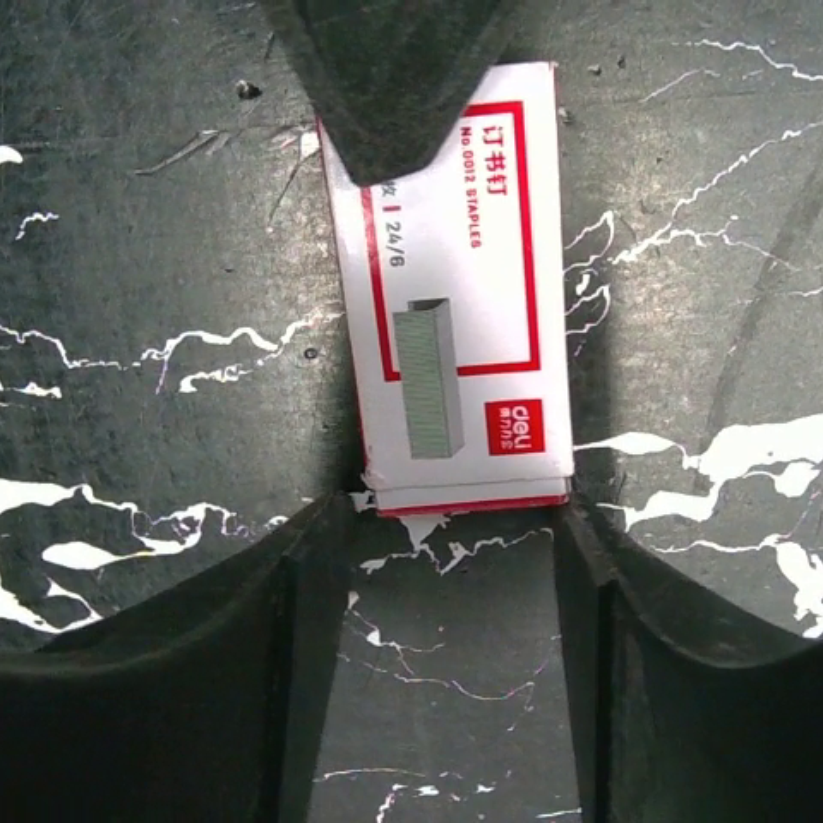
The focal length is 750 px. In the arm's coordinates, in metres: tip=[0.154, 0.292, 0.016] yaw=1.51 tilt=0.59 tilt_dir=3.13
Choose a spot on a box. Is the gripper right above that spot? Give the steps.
Box: at (448, 235)
Where the gripper would land: (450, 500)
Gap right in the image: about 0.002 m
Gap up in the image: about 0.054 m
Image right, in the arm's axes = (cos(yaw), sin(yaw)) = (cos(1.51), sin(1.51)) = (0.061, 0.998)
Image up, in the arm's axes = (-sin(yaw), cos(yaw)) = (-0.998, 0.061)
Move = gap right * image right + gap up * image up = 0.002 * (0.061, 0.998) + 0.054 * (-0.998, 0.061) = (-0.054, 0.005) m
Goal = tip + move = (0.154, 0.292) + (-0.054, 0.005) = (0.100, 0.297) m
Length of the move = sqrt((-0.054)^2 + 0.005^2) = 0.054 m
Lined up (within 0.02 m)? 0.054 >= 0.02, so no
